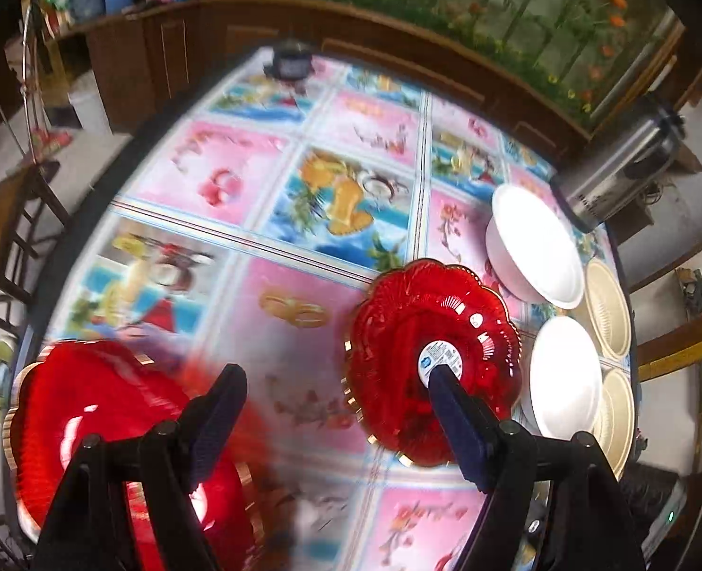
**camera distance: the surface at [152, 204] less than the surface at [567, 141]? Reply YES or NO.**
YES

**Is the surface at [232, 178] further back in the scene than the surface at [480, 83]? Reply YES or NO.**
NO

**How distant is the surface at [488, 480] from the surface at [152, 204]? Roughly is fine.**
Close to 29 centimeters.

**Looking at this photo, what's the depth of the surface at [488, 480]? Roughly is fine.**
That's 6 centimeters.

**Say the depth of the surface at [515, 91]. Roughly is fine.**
Roughly 80 centimeters from the viewpoint.

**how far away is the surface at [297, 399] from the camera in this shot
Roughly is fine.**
Approximately 18 centimeters.

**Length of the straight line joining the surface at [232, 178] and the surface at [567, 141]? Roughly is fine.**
Straight line: 137 centimeters.

